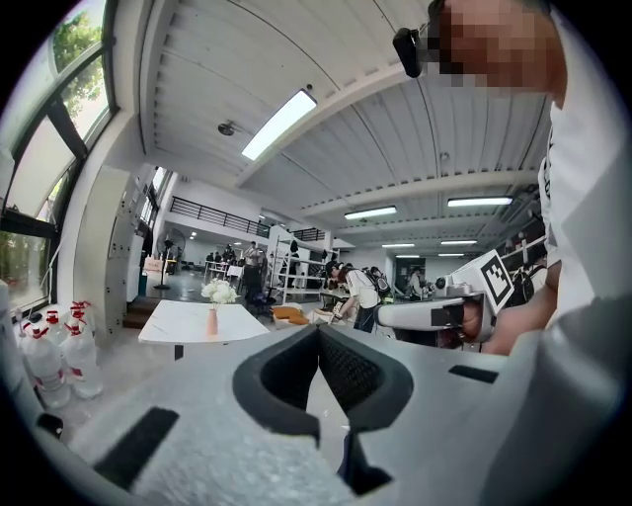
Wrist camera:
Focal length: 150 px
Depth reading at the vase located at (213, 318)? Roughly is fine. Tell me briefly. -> Looks like 0.6 m.
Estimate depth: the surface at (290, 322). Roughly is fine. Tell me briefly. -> It's about 2.5 m away.
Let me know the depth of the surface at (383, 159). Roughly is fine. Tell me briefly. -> The depth is 1.9 m.
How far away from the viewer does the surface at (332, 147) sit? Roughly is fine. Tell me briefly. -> Its depth is about 1.9 m.
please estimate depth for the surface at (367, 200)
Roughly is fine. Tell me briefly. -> 2.9 m from the camera.
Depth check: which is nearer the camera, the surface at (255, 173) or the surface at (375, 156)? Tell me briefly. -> The surface at (375, 156), it seems.
